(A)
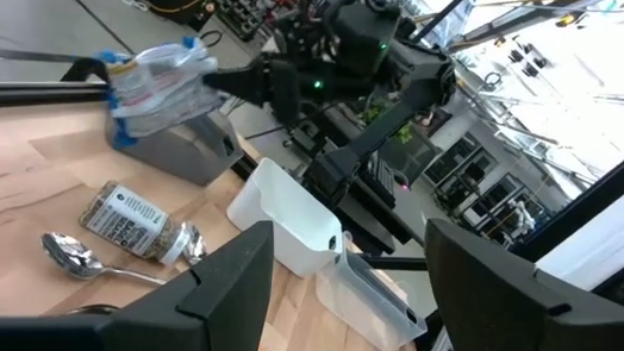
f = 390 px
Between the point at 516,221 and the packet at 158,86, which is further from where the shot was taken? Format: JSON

{"estimate": "point at 516,221"}

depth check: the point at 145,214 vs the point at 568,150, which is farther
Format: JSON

{"estimate": "point at 568,150"}

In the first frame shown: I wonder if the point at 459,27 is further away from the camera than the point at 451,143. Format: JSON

{"estimate": false}

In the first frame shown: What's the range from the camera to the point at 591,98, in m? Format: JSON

{"estimate_m": 4.27}

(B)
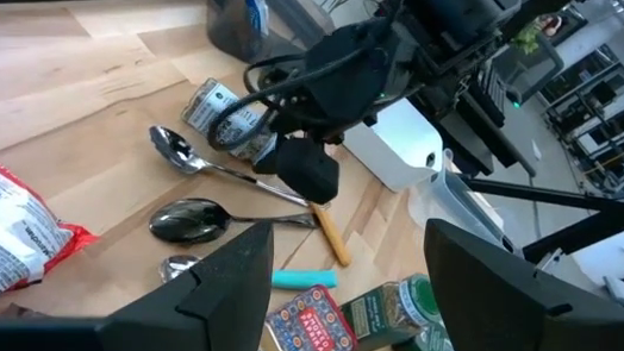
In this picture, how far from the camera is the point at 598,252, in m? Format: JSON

{"estimate_m": 3.71}

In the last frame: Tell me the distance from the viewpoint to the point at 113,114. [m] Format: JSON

{"estimate_m": 0.36}

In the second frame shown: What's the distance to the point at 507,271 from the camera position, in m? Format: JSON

{"estimate_m": 0.07}

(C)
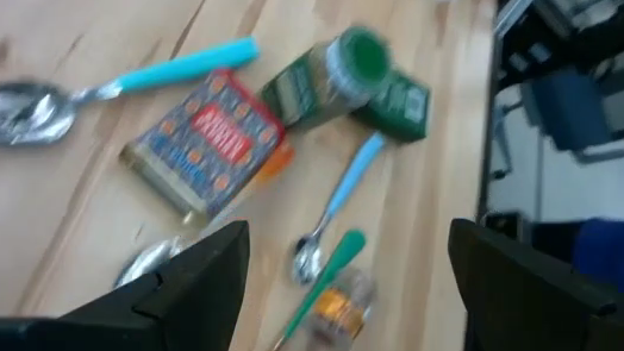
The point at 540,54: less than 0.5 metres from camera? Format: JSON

{"estimate": false}

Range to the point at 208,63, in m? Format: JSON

{"estimate_m": 0.28}

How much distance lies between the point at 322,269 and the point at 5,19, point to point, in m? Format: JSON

{"estimate_m": 0.27}

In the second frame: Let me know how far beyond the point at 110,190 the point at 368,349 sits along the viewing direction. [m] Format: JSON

{"estimate_m": 0.05}

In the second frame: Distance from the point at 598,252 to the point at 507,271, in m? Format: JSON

{"estimate_m": 4.62}

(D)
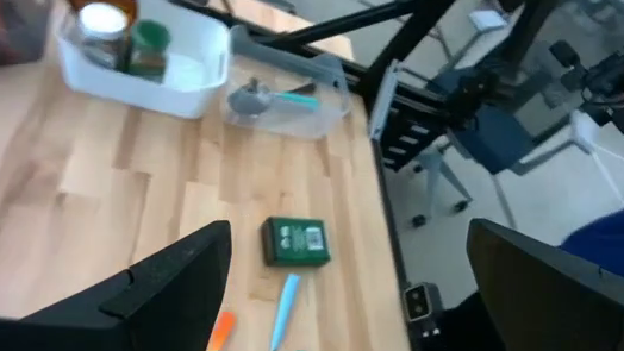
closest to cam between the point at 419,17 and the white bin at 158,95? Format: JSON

{"estimate": "white bin at 158,95"}

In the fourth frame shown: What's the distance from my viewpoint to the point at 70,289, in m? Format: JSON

{"estimate_m": 0.38}

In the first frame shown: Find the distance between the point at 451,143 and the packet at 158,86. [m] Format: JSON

{"estimate_m": 4.83}

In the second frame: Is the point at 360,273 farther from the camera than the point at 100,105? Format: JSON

{"estimate": true}

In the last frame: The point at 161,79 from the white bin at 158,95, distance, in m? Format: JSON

{"estimate_m": 0.03}

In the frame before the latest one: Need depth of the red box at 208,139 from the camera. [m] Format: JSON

{"estimate_m": 0.24}

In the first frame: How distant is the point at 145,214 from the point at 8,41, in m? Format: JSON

{"estimate_m": 2.27}

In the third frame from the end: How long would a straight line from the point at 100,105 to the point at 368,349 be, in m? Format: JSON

{"estimate_m": 0.34}

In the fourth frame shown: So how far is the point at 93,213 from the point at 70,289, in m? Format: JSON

{"estimate_m": 0.08}

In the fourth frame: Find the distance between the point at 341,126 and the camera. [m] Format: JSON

{"estimate_m": 0.70}

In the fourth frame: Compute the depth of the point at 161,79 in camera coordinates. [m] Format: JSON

{"estimate_m": 0.50}

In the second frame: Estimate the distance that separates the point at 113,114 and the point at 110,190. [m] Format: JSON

{"estimate_m": 0.08}

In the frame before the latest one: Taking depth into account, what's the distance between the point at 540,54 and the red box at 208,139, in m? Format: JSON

{"estimate_m": 0.69}

